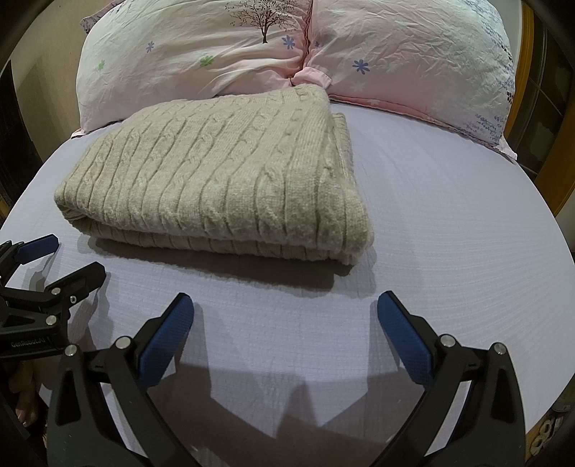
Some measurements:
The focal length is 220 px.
is the camera less than 5 in away from the surface at (325,347)
Reply YES or NO. -> YES.
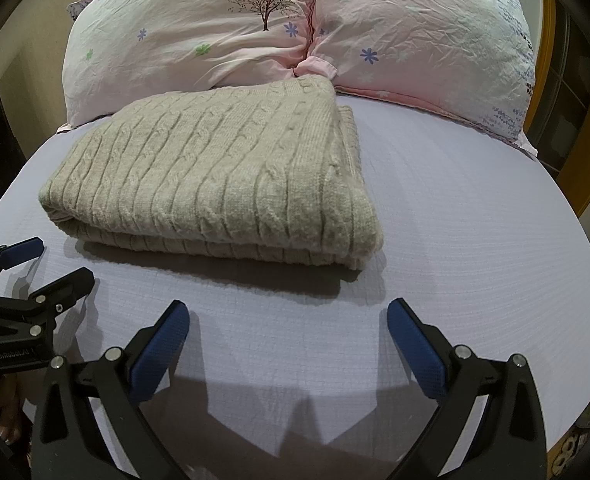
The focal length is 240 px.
is the camera less than 7.2 in away from the surface at (374,371)
Reply YES or NO. -> YES.
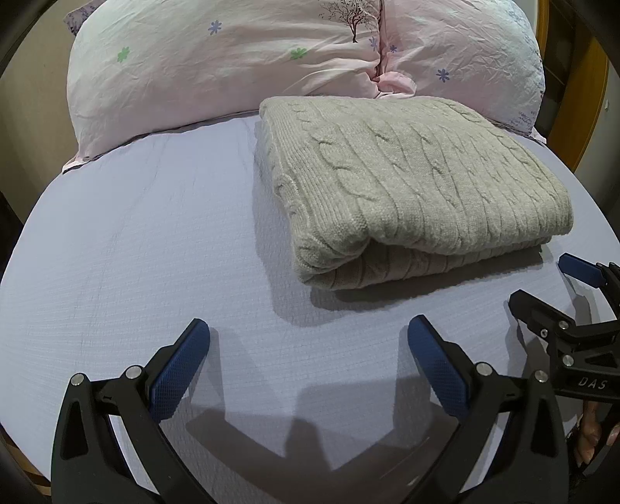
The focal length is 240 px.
is the camera less than 4 in away from the surface at (185,100)
Reply YES or NO. -> NO.
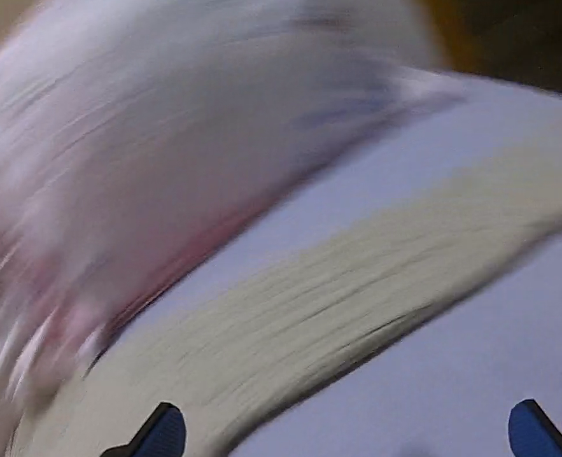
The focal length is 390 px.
is the camera less than 4.8 in away from the surface at (333,408)
Reply YES or NO. -> NO.
